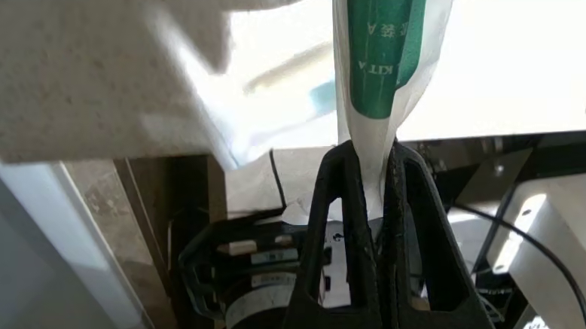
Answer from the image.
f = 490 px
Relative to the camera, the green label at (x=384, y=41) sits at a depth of 90 millimetres.
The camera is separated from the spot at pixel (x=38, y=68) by 205 millimetres.
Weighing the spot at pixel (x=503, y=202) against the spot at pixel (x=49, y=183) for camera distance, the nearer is the spot at pixel (x=503, y=202).
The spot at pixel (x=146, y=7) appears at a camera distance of 188 millimetres.
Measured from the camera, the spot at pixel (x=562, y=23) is 223 millimetres away.
